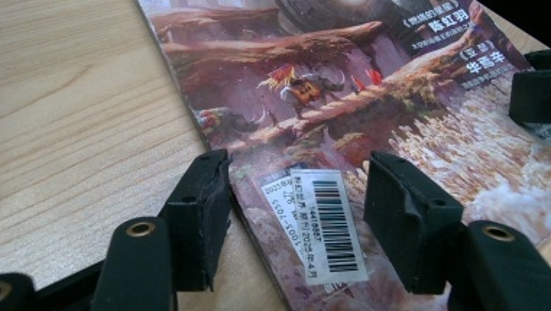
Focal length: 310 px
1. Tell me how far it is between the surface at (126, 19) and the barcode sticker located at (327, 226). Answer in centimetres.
~13.6 cm.
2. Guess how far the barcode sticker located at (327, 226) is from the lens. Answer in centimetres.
~9.1 cm.
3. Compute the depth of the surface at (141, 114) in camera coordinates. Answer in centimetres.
~12.1 cm.
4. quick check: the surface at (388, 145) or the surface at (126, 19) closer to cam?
The surface at (388, 145).
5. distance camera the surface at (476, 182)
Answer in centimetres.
~11.1 cm.
